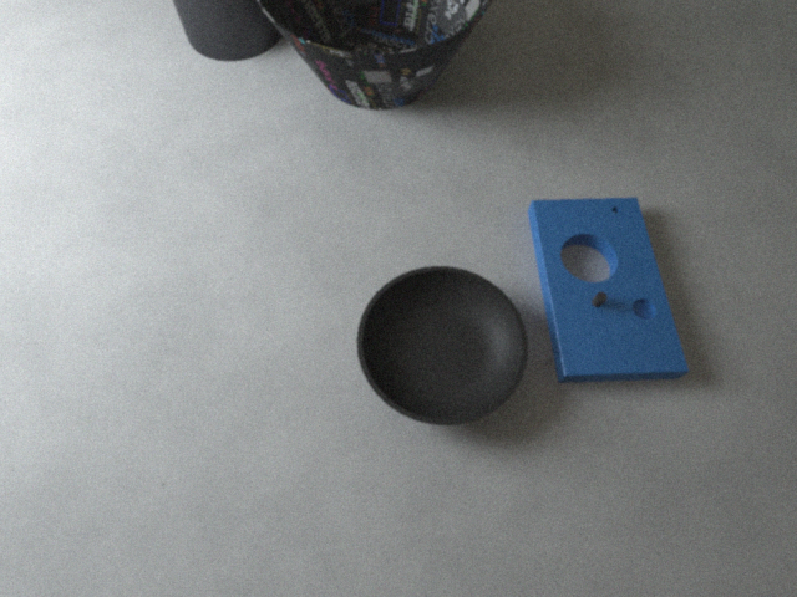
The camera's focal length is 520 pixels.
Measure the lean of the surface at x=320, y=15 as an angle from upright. 25 degrees
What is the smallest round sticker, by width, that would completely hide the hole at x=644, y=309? 1.3 centimeters
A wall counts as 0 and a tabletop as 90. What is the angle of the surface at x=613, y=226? 90 degrees
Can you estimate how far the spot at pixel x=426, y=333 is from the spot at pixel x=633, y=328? 11.7 centimeters
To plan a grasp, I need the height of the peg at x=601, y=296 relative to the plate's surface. 0.8 centimeters
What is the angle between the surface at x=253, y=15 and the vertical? 0 degrees
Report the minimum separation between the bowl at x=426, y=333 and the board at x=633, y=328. 2.1 centimeters
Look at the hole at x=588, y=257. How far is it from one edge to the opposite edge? 3.4 centimeters
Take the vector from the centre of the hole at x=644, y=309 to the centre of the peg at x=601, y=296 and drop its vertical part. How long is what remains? 2.7 centimeters
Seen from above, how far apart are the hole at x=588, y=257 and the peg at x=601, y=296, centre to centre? 3.1 centimeters
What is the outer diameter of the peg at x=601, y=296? 0.6 centimeters
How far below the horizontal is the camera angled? 63 degrees
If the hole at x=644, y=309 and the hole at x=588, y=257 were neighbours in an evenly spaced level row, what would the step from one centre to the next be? 4.4 centimeters
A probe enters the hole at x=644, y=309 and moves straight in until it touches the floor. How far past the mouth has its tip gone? 0.4 centimeters
